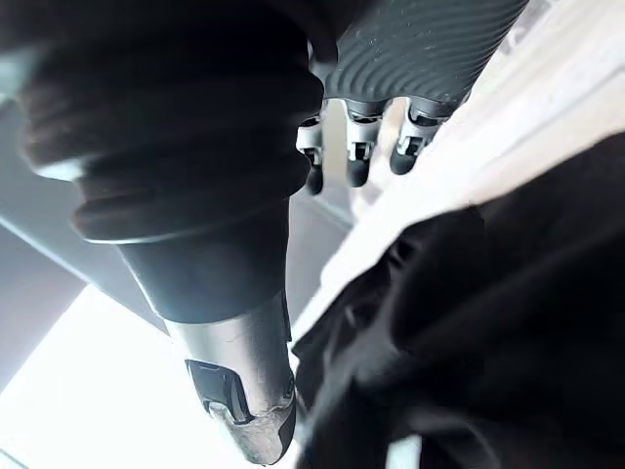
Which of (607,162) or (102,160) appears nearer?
(102,160)

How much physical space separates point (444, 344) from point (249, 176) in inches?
4.14

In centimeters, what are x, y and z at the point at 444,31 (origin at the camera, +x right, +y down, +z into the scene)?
(3.0, -4.6, 6.3)

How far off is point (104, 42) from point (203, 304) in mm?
45

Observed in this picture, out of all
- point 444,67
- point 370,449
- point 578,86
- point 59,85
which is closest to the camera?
point 59,85

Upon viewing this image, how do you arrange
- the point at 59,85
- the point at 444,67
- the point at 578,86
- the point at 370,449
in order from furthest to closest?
1. the point at 578,86
2. the point at 370,449
3. the point at 444,67
4. the point at 59,85

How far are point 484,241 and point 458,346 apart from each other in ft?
0.287

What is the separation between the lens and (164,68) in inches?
1.60

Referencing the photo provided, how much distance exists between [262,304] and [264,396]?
2.7cm

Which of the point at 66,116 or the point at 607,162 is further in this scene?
the point at 607,162

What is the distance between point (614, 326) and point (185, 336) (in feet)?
0.432

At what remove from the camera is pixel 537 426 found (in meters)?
0.094

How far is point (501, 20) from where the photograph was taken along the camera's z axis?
0.062m

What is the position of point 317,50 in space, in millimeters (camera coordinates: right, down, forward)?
(2, -35, 54)

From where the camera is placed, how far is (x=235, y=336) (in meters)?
0.066

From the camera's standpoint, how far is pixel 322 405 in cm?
14.0

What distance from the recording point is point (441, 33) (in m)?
0.064

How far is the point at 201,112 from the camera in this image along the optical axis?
1.74 inches

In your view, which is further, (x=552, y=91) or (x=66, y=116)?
(x=552, y=91)

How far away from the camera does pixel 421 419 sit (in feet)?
0.384

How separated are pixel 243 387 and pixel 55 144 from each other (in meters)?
0.061

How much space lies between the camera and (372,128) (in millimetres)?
145

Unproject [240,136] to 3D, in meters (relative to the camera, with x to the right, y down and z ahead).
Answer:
(-0.011, -0.018, 0.049)
